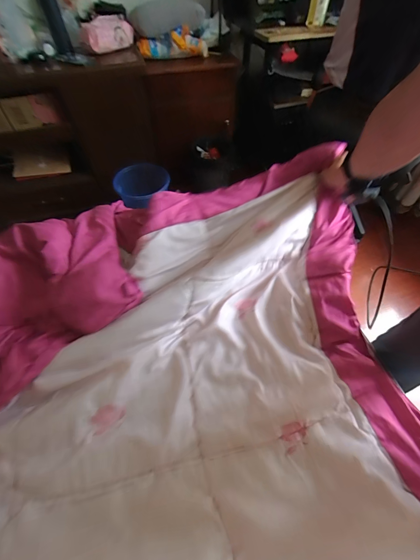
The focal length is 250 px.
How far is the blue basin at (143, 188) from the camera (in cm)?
123.4
